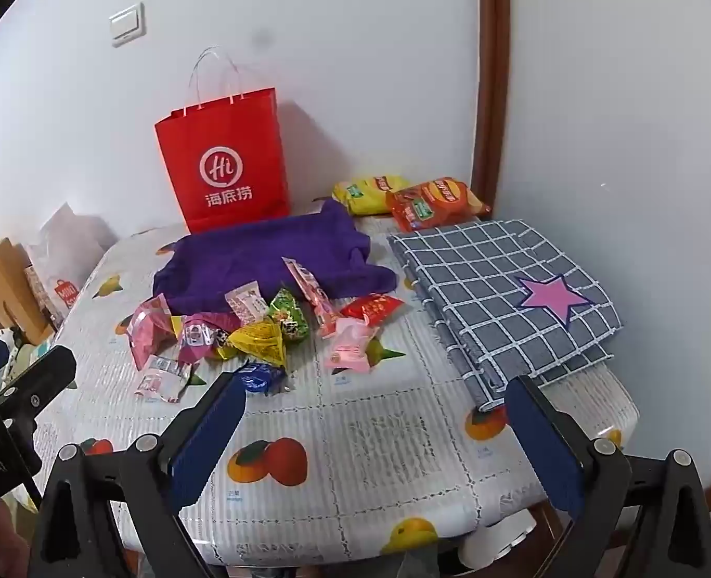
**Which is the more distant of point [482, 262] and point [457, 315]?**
Point [482, 262]

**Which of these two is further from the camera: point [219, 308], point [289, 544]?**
Point [219, 308]

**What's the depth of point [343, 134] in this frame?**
Approximately 65.6cm

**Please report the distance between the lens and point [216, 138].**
Approximately 49.2cm

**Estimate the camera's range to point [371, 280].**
Approximately 45.2cm

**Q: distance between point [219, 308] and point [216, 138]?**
Approximately 30.6cm

